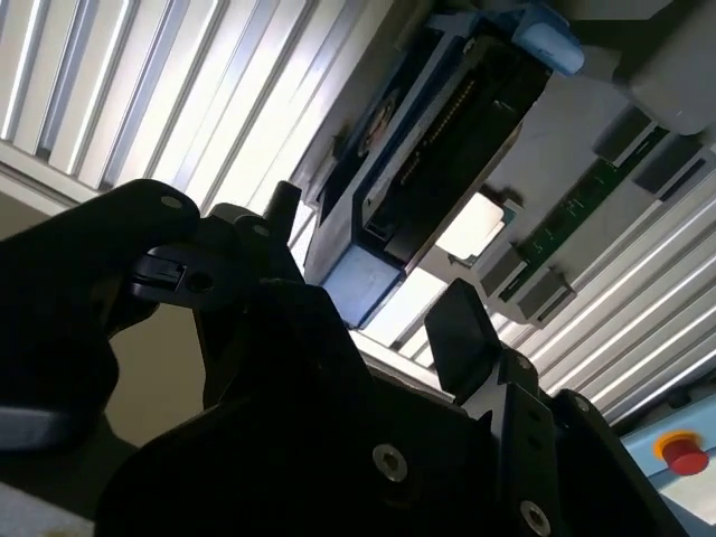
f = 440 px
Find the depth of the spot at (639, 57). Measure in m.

about 0.126 metres

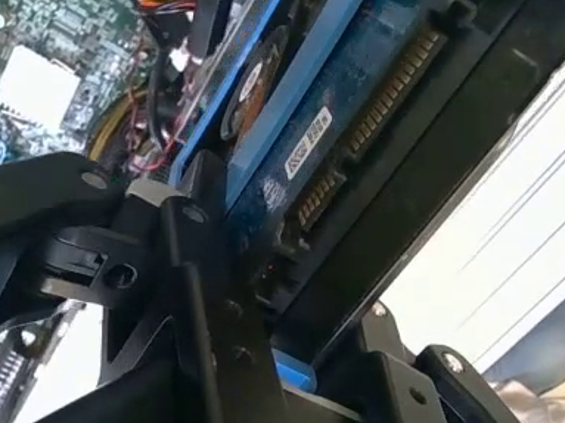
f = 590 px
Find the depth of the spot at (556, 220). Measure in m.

about 0.464 metres

